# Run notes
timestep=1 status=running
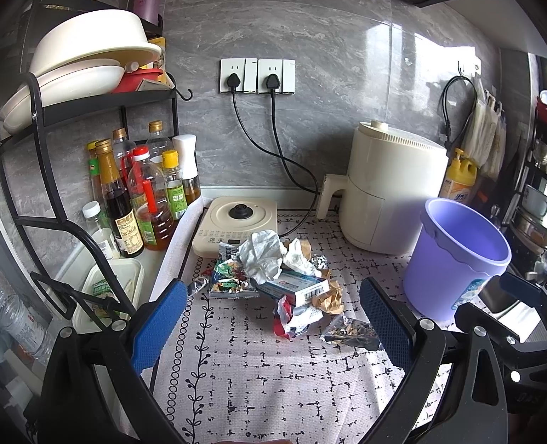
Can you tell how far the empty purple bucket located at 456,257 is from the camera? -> 8.3 inches
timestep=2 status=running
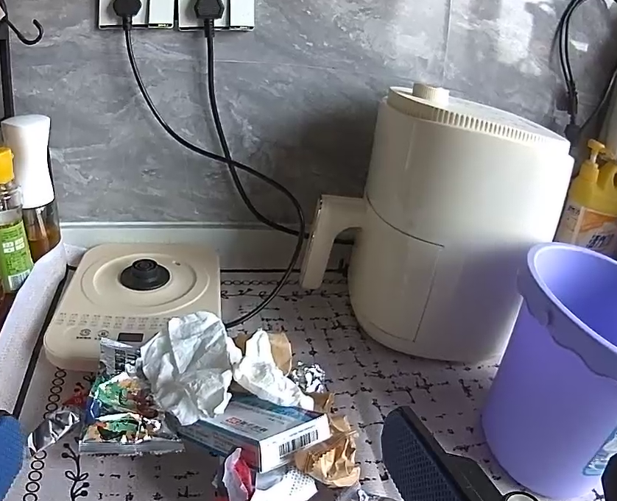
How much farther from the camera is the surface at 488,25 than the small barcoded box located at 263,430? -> 10.8 inches
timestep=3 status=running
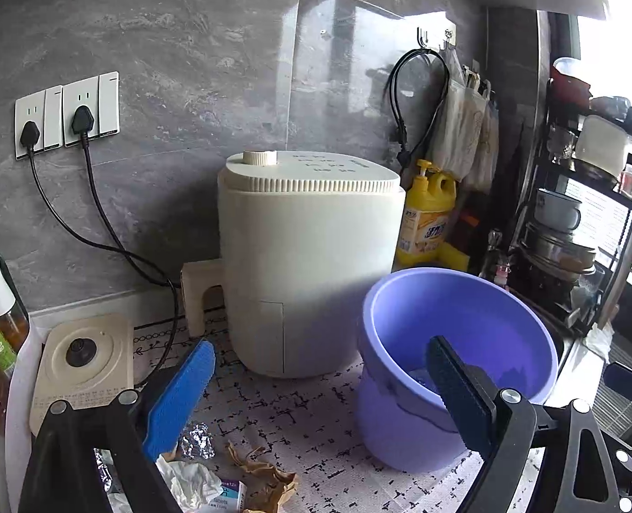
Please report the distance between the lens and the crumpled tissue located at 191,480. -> 7.1 inches
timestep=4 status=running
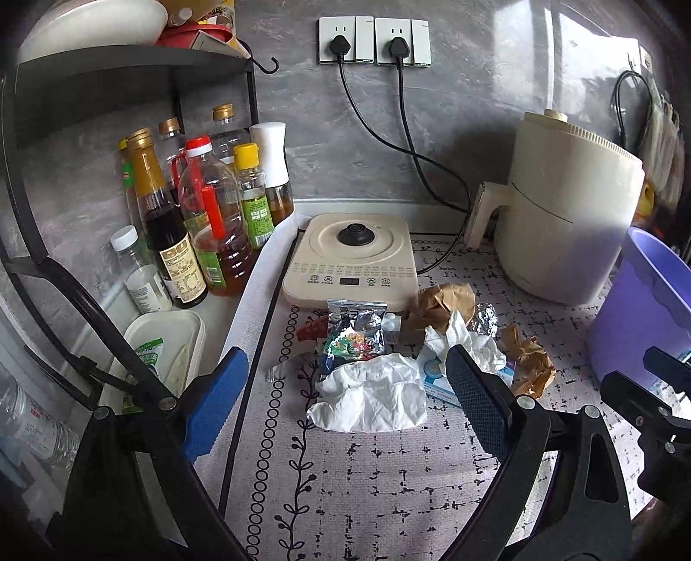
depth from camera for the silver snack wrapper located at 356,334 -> 9.8 inches
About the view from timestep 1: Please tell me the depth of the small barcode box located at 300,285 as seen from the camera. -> 11.3 inches
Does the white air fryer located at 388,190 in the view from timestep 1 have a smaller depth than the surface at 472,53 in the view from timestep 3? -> Yep
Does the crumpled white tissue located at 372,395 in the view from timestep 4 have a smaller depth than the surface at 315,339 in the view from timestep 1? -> Yep
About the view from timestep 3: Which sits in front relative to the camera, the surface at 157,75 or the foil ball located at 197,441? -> The foil ball located at 197,441
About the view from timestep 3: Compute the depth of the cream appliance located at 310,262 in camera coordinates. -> 10.2 inches
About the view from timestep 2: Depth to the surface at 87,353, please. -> 14.2 inches
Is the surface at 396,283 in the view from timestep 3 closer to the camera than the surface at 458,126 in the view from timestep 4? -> Yep
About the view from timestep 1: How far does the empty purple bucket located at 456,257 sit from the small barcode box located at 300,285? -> 8.9 inches
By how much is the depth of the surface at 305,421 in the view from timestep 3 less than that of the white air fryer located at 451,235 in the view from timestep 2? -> 4.5 inches
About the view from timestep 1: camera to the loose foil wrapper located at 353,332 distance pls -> 10.5 inches
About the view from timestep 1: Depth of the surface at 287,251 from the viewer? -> 13.7 inches
